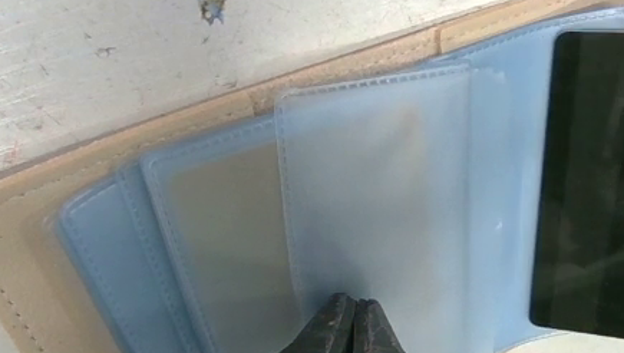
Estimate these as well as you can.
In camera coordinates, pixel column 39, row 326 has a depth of 0.129 metres.
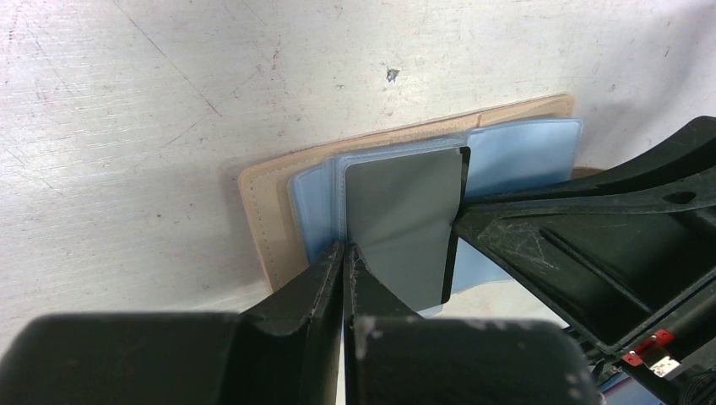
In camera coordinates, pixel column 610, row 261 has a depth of 0.144 metres.
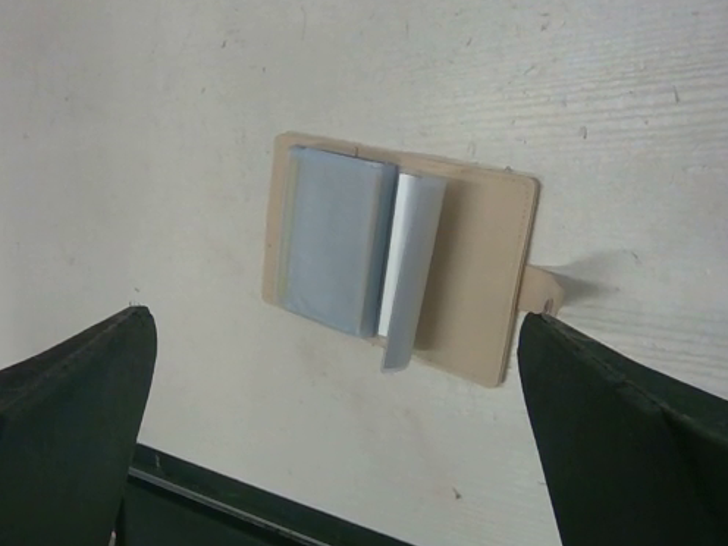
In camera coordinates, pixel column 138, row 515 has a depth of 0.506 metres.
